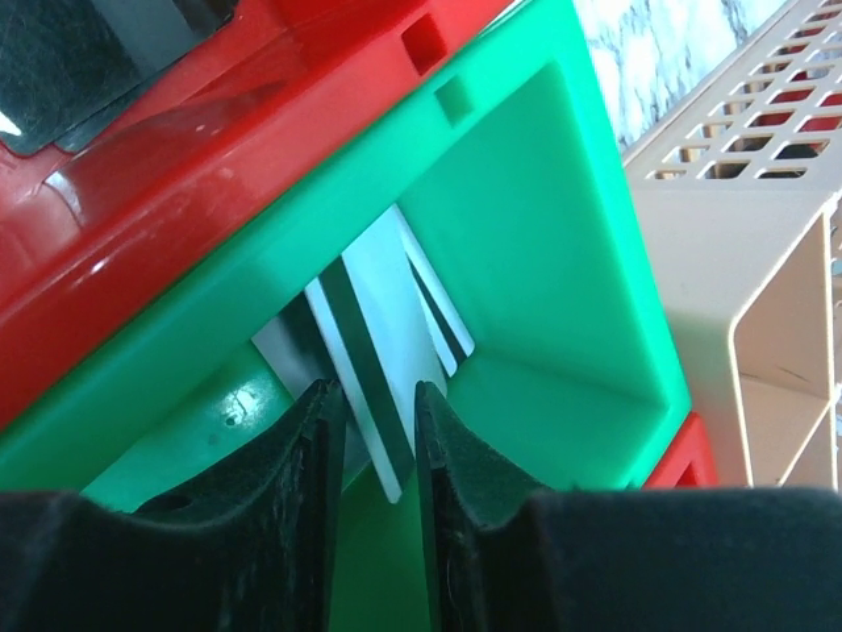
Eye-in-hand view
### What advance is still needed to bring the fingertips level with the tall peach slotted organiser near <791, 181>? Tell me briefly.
About 72 mm.

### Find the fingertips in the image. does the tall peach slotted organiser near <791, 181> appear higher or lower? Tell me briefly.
In the image, the tall peach slotted organiser near <791, 181> appears higher than the fingertips.

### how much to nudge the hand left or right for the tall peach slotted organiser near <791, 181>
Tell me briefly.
It comes to 134 mm to the right.

